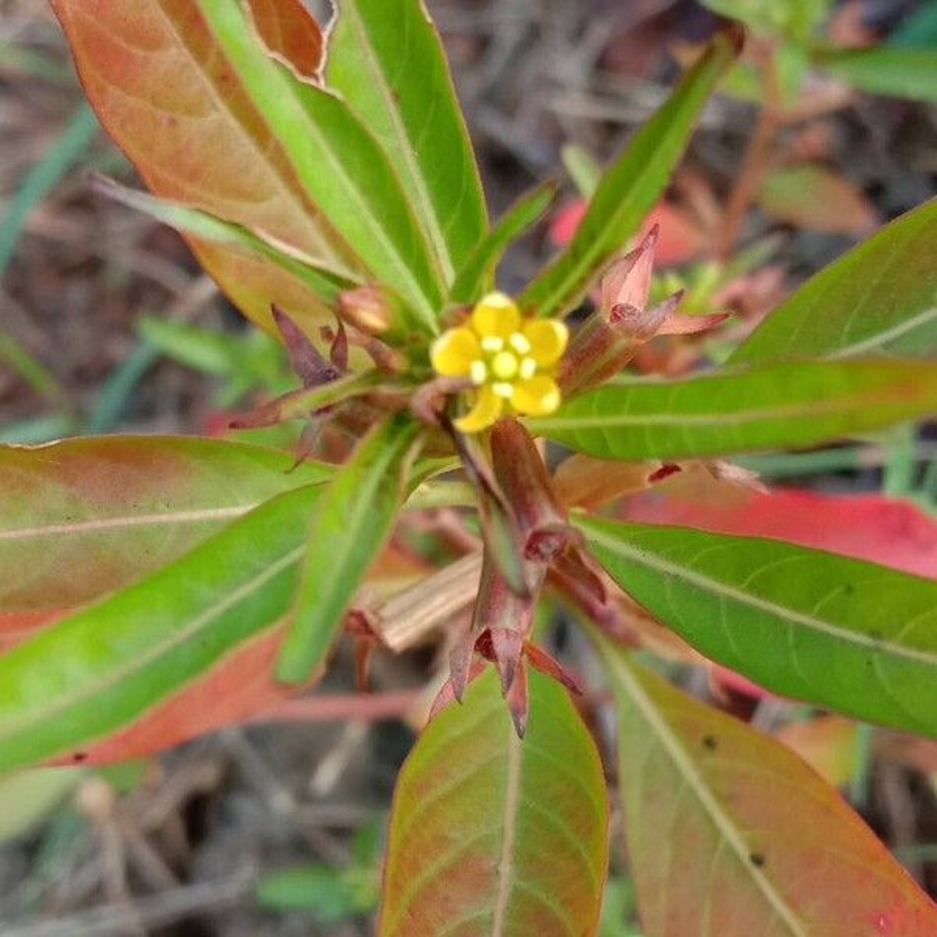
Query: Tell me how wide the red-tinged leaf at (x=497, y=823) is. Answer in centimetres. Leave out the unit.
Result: 1.7
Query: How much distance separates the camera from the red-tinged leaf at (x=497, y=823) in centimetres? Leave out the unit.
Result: 14.4
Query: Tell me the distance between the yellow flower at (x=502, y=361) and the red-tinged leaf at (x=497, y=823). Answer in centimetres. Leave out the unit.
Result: 4.2
